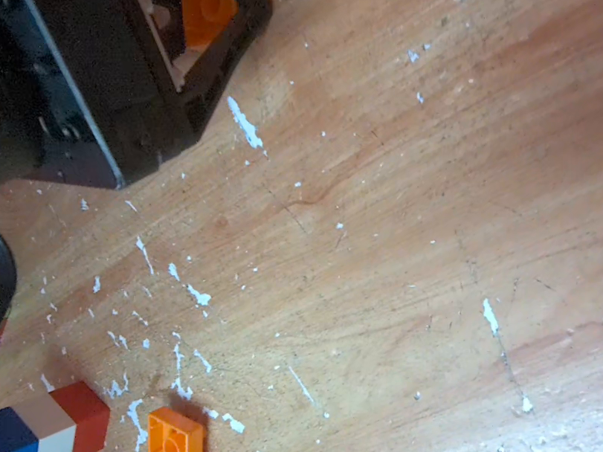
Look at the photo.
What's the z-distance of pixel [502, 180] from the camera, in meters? In this image, the depth of pixel [502, 180] is roughly 0.17 m.
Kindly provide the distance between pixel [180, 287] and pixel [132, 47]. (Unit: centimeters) Between pixel [180, 287] and pixel [132, 47], the distance is 15 cm.
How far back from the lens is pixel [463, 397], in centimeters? Pixel [463, 397] appears at a camera distance of 19 cm.
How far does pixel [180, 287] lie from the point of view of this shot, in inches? The z-distance from the camera to pixel [180, 287] is 12 in.
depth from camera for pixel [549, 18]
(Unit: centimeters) The depth of pixel [549, 18] is 15 cm.
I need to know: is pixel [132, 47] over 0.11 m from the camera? yes
